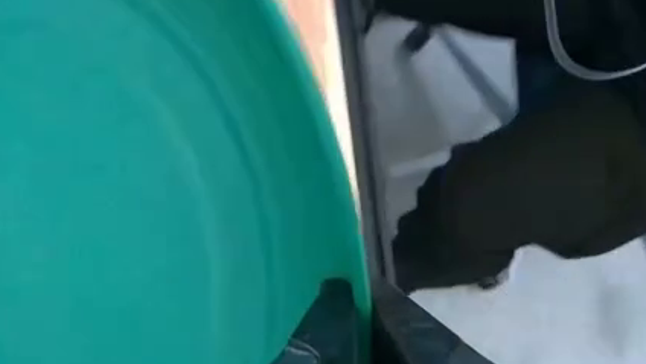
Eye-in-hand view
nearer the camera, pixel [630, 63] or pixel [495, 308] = Pixel [630, 63]
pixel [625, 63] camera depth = 62 cm
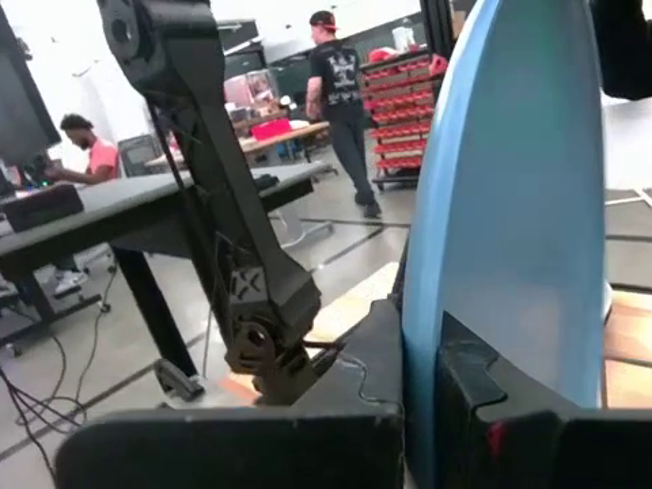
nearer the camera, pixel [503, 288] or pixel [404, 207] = Pixel [503, 288]
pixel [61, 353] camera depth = 272 cm
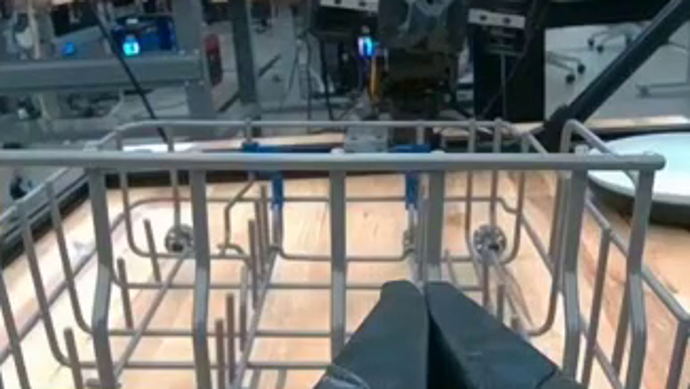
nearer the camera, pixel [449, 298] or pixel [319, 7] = Pixel [449, 298]
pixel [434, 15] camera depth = 52 cm
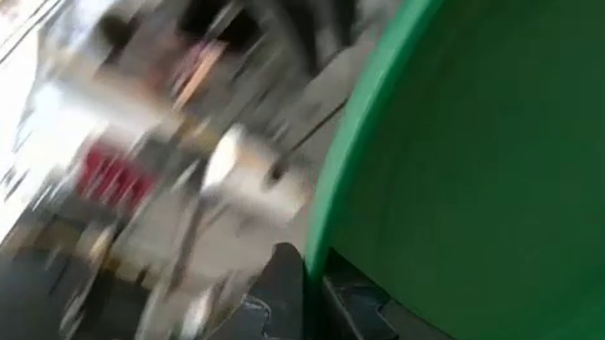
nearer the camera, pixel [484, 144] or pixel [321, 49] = Pixel [484, 144]
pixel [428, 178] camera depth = 13 cm
